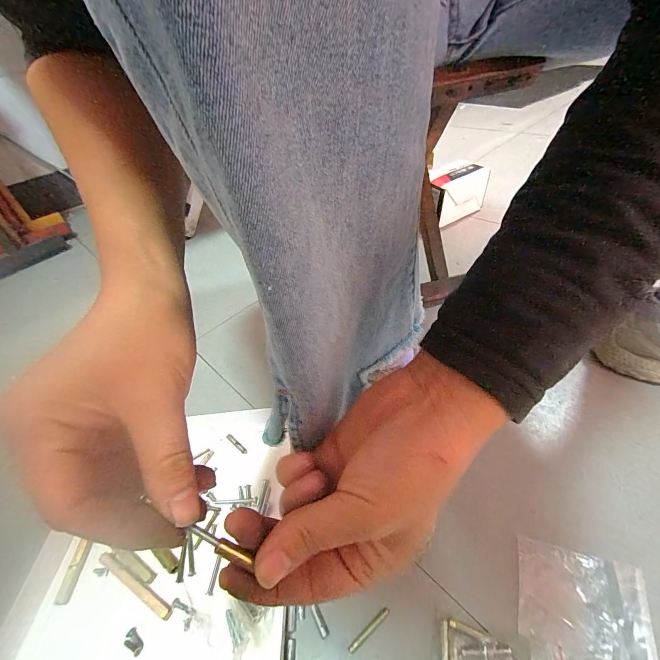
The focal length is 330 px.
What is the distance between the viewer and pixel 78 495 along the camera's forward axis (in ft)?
0.38

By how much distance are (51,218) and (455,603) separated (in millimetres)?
1130

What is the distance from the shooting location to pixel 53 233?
82.7 cm

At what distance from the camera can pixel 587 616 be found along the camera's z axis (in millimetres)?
245

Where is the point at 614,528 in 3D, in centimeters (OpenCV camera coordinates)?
(23.7, 16.6, 27.9)

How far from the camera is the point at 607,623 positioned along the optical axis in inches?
9.42

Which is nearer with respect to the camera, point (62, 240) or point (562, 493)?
point (562, 493)

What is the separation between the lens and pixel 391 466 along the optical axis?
0.436 ft

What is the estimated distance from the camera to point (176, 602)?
0.28 m

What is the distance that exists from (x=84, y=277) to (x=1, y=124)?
0.43 meters

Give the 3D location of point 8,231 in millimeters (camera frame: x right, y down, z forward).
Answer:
(-731, -225, 760)

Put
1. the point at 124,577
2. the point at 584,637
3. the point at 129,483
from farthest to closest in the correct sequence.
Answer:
the point at 124,577, the point at 584,637, the point at 129,483

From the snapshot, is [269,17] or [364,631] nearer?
[269,17]

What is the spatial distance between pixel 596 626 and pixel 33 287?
1.02 meters

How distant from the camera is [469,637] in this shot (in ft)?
0.80

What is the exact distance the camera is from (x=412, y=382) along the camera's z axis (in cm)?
15.0

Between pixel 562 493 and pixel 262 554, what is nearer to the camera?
pixel 262 554

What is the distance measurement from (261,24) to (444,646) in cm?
38.3

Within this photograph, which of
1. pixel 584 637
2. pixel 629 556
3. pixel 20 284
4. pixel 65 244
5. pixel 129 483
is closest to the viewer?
pixel 129 483

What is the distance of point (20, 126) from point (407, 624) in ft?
4.23

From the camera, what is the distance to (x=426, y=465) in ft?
0.42

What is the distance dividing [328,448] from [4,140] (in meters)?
1.19

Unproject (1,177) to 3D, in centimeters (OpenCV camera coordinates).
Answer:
(-81.9, -38.1, 83.4)
